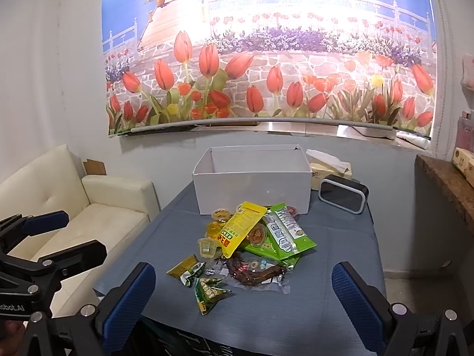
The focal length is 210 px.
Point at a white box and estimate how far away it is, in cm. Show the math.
Location: (271, 174)
Endpoints: (193, 180), (310, 179)
Span in the image = sqrt((310 - 193)^2 + (180 - 179)^2) = 117 px
True span: about 28.0 cm
Distance = focal length * true span / span in the image = 210 * 28.0 / 117 = 50.3 cm
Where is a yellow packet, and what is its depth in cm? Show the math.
Location: (238, 226)
Endpoints: (221, 247), (256, 204)
Span in the image = sqrt((256 - 221)^2 + (247 - 204)^2) = 55 px
True span: about 11.7 cm
Distance = focal length * true span / span in the image = 210 * 11.7 / 55 = 44.7 cm
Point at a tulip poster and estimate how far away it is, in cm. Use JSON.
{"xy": [313, 41], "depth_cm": 52.8}
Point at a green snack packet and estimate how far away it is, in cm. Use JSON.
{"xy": [290, 239], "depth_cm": 41.4}
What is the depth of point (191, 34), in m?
0.586
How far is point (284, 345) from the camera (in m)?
0.265
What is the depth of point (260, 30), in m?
0.545
